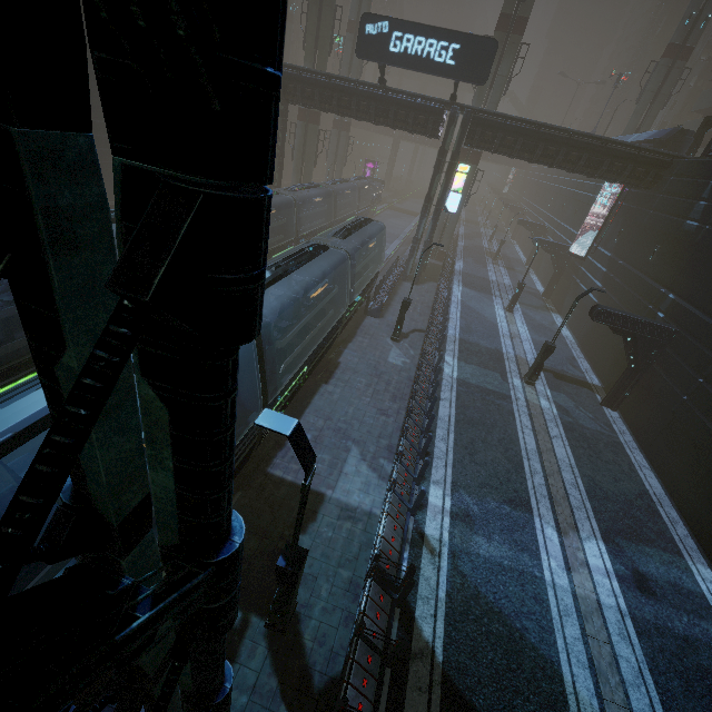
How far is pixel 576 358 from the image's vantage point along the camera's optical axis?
922 inches

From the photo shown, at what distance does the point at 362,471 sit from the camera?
38.9 feet

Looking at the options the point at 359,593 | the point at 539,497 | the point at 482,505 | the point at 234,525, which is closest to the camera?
the point at 234,525

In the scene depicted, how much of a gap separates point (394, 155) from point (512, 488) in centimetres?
7652

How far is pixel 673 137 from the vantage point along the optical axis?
24172mm

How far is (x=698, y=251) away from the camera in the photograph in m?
16.9

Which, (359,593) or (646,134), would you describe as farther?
(646,134)

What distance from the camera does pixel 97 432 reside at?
2.12m

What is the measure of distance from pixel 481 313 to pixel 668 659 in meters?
21.0

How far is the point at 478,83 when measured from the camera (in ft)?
65.3

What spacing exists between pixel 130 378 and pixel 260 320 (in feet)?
3.90

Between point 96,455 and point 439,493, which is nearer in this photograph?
point 96,455

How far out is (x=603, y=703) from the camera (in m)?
7.87

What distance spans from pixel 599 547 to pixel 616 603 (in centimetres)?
169

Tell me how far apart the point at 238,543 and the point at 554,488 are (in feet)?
45.0

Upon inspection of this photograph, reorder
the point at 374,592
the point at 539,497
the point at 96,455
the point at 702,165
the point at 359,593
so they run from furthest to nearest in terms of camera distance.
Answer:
the point at 702,165
the point at 539,497
the point at 359,593
the point at 374,592
the point at 96,455

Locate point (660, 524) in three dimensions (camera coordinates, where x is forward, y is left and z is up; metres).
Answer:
(12.67, -10.83, -6.00)

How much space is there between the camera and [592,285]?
85.5 feet

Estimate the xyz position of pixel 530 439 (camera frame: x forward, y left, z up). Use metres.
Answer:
(15.16, -7.42, -3.58)

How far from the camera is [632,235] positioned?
23.3 metres

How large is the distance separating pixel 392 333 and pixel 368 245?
5165 mm

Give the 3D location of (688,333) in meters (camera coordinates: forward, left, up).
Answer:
(15.82, -14.76, 1.01)

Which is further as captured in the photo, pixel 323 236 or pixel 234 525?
pixel 323 236
